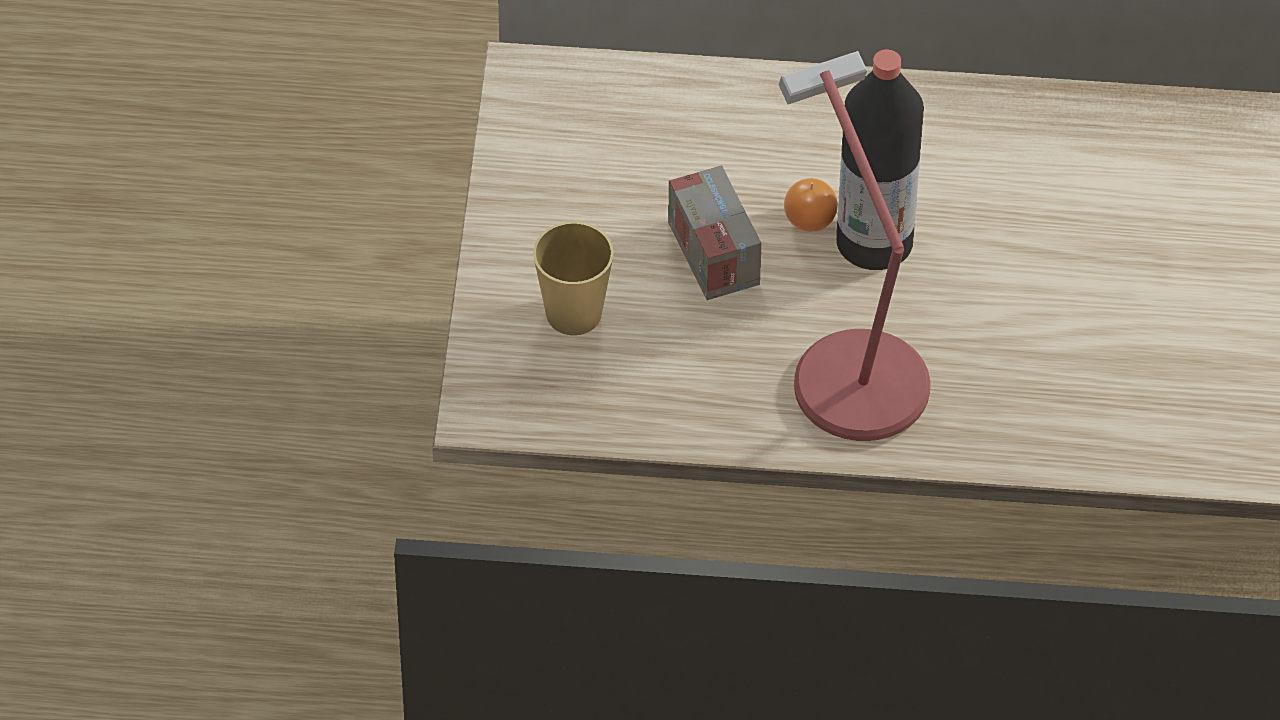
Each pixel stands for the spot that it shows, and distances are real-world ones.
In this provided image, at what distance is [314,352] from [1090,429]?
1434 mm

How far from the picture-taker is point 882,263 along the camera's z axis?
17.818 feet

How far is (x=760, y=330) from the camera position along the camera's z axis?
212.04 inches

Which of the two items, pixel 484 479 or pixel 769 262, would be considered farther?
pixel 484 479

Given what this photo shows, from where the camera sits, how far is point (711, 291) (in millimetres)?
5401

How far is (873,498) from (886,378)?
36.98 inches

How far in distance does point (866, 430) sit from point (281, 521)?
3.902 feet

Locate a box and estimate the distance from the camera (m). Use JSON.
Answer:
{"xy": [714, 232], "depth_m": 5.374}

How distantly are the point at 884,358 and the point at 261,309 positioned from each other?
134.5 centimetres

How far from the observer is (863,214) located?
211.29 inches

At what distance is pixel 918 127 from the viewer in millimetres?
5275

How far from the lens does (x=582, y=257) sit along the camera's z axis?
17.630 ft

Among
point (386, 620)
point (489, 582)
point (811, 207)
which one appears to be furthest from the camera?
point (386, 620)

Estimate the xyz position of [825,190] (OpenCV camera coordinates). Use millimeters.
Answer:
(210, -192, 5442)

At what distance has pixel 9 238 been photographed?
6507mm

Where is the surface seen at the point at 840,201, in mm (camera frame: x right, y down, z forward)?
(226, -178, 5394)

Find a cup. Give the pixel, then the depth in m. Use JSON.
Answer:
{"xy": [573, 275], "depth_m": 5.395}

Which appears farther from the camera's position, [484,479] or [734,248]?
[484,479]

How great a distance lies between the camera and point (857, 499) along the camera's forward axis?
624.6 cm
